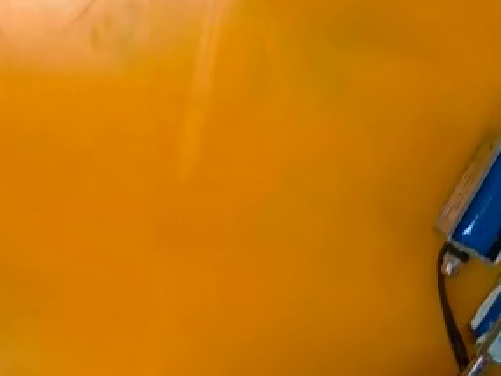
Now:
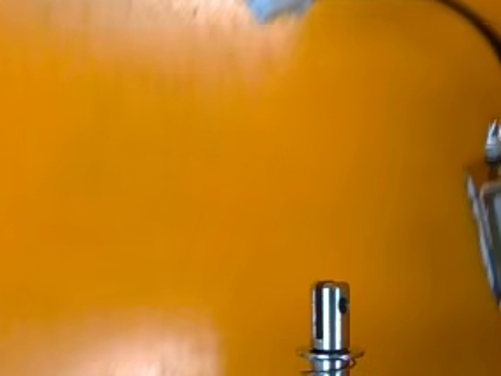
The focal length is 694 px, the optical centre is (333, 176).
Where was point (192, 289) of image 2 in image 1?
[333, 329]
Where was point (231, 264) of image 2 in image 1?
[367, 312]
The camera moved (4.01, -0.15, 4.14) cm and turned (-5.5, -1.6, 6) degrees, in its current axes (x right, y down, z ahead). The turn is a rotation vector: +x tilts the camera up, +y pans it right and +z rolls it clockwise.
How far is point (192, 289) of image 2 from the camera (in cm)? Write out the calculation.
Same point in image 1: (333, 329)
Lens distortion: small
Without the rotation = (333, 329) rotated by (5.5, 1.6, -6) degrees = (365, 259)
Disparity in x = 365 - 192 = 173 px
Pixels from centre = 365 - 333 = 32 px
Depth = (focal length × move right - pixels from centre × move ahead) / disparity = (694 × 4.01 - 32 × 4.14) / 173 = (2782.94 - 132.48) / 173 = 2650.46 / 173 = 15.3 cm
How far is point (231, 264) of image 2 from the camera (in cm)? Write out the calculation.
Same point in image 1: (367, 312)
Lens distortion: small
Without the rotation = (367, 312) rotated by (5.5, 1.6, -6) degrees = (396, 239)
Disparity in x = 396 - 231 = 165 px
Pixels from centre = 396 - 333 = 63 px
Depth = (focal length × move right - pixels from centre × move ahead) / disparity = (694 × 4.01 - 63 × 4.14) / 165 = (2782.94 - 260.82) / 165 = 2522.12 / 165 = 15.3 cm
